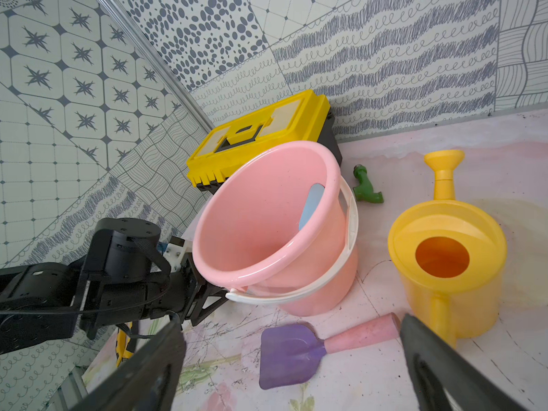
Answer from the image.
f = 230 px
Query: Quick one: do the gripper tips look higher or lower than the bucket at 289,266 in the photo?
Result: Lower
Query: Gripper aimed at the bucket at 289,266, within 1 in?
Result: No
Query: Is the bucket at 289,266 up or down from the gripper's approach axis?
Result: down
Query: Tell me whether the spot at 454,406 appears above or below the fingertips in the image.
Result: Below
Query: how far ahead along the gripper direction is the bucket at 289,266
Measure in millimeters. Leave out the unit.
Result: 124
